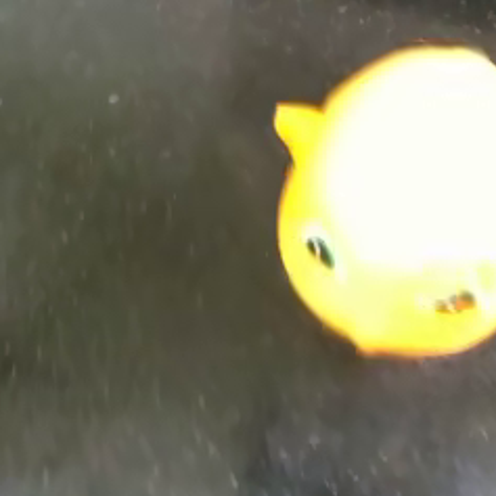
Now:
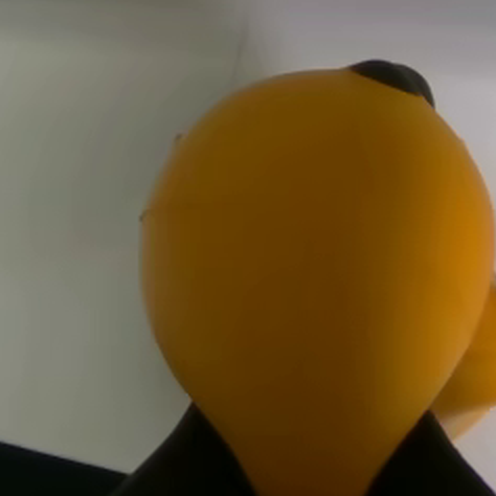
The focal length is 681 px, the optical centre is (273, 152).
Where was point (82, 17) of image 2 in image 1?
out of view
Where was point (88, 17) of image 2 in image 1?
out of view
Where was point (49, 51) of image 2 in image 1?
out of view
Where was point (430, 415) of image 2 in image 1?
on the gripper
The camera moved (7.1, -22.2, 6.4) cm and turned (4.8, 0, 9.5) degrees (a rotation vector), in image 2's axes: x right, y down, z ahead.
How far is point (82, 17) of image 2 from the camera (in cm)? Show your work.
Match in image 1: out of view, so can't triangulate
Depth by eye ≈ 25.6 cm
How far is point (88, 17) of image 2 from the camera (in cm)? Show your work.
Match in image 1: out of view, so can't triangulate
Depth by eye ≈ 25.5 cm
